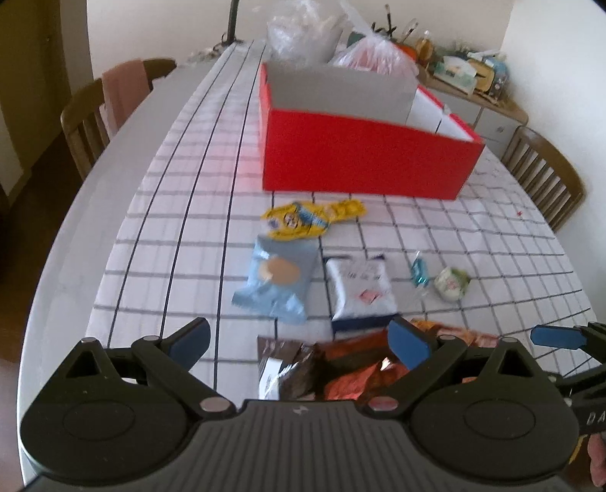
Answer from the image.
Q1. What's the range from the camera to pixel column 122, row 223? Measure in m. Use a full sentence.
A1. Pixel column 122, row 223 sits 0.265 meters from the camera.

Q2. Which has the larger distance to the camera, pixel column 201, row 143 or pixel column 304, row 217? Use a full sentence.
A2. Depth comparison of pixel column 201, row 143 and pixel column 304, row 217: the farther is pixel column 201, row 143.

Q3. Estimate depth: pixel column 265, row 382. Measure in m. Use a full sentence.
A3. As far as I can tell, pixel column 265, row 382 is 0.168 meters from the camera.

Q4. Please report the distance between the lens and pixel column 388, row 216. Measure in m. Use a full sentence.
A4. Looking through the camera, pixel column 388, row 216 is about 0.330 meters away.

